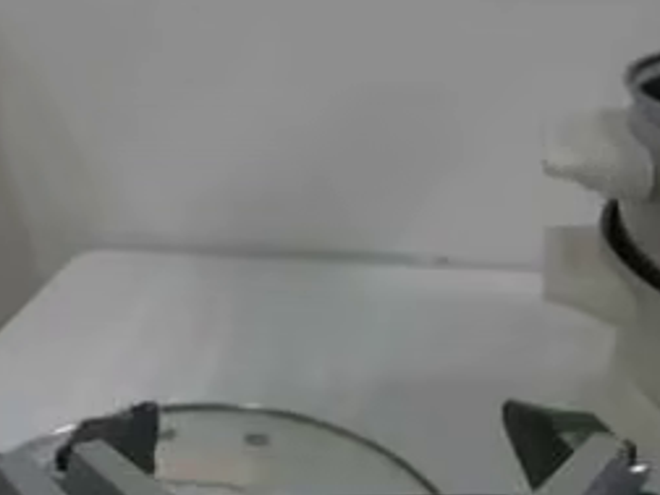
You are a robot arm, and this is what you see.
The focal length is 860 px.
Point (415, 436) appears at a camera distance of 52 cm.
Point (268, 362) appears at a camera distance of 59 cm.
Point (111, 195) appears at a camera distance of 77 cm.
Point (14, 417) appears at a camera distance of 53 cm.
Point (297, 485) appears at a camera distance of 46 cm.
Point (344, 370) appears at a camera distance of 59 cm.
